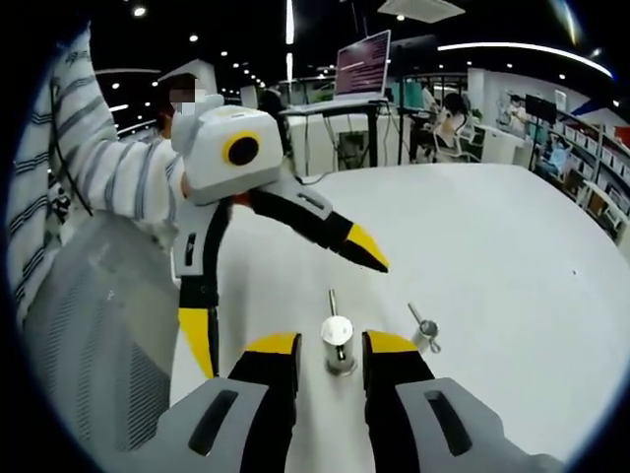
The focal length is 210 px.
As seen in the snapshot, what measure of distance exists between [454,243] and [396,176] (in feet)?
0.81

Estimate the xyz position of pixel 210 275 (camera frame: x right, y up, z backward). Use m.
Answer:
(-0.073, -0.022, -0.118)

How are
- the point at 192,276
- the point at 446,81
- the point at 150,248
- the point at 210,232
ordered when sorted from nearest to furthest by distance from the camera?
1. the point at 192,276
2. the point at 210,232
3. the point at 150,248
4. the point at 446,81

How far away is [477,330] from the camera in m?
0.15

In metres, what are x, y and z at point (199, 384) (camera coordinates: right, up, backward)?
(-0.113, -0.130, -0.129)

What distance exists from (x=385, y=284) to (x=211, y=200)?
184 millimetres

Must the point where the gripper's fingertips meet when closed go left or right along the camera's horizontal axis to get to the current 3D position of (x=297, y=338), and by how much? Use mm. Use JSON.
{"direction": "left", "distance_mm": 18}

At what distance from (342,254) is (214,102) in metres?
0.16

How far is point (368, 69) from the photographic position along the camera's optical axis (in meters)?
0.47

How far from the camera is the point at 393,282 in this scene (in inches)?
8.39

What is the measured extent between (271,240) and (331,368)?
0.20 meters

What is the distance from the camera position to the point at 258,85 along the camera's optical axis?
3.97 meters

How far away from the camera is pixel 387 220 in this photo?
1.014ft

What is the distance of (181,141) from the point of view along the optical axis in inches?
4.27

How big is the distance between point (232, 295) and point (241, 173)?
14.3 centimetres

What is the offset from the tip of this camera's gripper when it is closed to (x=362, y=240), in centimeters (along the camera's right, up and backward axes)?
(2.7, 6.2, -4.3)

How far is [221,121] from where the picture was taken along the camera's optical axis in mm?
103

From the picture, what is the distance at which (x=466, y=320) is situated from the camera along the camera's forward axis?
160 mm

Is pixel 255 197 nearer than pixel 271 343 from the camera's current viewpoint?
No

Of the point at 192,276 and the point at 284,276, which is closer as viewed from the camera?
the point at 192,276

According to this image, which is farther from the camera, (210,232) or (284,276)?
(284,276)

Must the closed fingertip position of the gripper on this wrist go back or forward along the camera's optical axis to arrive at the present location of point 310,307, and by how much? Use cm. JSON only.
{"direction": "forward", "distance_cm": 7.2}

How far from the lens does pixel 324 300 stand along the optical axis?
0.670 feet

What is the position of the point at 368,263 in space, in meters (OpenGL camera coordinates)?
(0.037, -0.019, -0.171)

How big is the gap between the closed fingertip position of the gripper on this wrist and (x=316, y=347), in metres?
0.05

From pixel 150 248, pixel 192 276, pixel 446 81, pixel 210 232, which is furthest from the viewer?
pixel 446 81

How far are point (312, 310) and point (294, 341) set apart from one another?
0.10m
